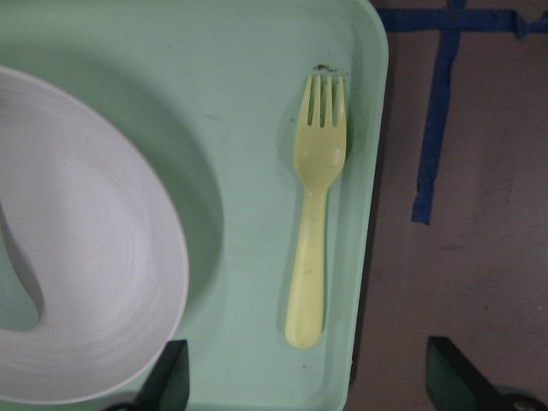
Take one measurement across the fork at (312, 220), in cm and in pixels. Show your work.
True size ≈ 15.7 cm
Endpoints: (300, 346), (327, 77)
Size in pixels = √((327 - 300)² + (346 - 77)²) = 270 px
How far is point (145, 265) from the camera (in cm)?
23.2
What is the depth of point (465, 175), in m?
0.212
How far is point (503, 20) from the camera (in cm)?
18.5
